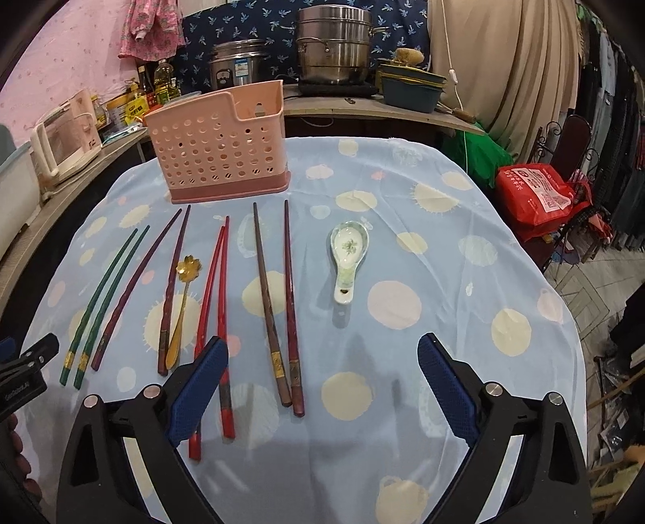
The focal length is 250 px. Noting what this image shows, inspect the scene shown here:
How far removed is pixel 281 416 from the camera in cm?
14.5

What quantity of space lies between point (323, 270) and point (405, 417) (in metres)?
0.14

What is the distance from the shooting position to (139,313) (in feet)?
0.64

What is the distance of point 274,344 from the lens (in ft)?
0.58

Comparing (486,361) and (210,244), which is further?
(210,244)

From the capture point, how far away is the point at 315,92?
0.70m

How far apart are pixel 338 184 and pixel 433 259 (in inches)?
6.74

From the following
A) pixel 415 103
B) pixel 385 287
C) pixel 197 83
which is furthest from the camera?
pixel 197 83

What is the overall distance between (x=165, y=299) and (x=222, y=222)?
118 millimetres

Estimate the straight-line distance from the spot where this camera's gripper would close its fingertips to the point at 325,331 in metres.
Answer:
0.06

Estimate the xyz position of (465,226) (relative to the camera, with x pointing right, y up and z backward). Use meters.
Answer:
(0.170, 0.054, -0.264)

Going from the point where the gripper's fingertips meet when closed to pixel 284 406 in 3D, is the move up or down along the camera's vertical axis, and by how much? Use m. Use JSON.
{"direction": "down", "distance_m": 0.055}

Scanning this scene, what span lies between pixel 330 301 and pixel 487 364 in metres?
0.14

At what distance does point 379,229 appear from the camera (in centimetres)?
26.5

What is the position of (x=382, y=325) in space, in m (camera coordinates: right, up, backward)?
(0.045, -0.042, -0.189)

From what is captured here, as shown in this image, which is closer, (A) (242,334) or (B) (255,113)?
(A) (242,334)

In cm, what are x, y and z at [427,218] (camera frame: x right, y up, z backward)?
(12.4, 6.3, -27.6)

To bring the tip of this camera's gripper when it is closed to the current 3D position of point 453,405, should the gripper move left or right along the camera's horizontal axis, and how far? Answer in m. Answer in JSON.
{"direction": "right", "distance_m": 0.046}

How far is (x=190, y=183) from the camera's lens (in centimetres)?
30.0

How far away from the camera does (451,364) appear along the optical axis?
0.08 meters

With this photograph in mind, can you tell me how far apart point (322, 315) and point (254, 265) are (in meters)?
0.09

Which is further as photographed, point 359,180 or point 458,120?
point 458,120

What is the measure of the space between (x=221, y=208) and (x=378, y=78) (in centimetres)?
92.2

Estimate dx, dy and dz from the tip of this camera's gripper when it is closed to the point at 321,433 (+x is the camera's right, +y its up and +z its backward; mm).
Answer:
(-3, -68, -8)

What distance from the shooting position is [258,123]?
0.25m

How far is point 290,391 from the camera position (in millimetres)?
156

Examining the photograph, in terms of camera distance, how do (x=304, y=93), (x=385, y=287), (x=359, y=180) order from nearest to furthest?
(x=385, y=287) < (x=359, y=180) < (x=304, y=93)
